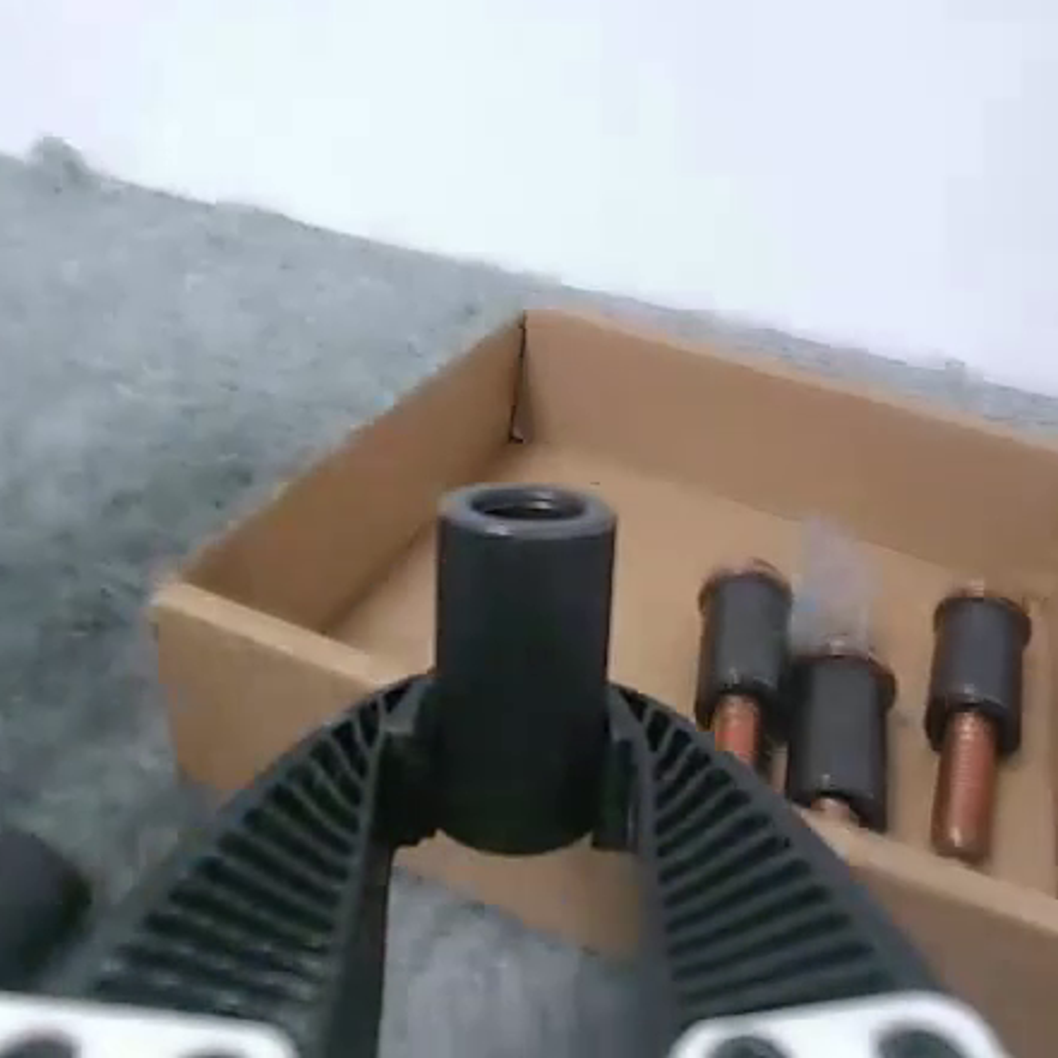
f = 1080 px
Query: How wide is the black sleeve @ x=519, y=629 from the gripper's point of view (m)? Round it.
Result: 0.02 m.
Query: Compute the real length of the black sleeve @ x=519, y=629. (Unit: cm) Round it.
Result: 4 cm.
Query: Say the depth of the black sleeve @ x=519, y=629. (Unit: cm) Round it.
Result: 11 cm.
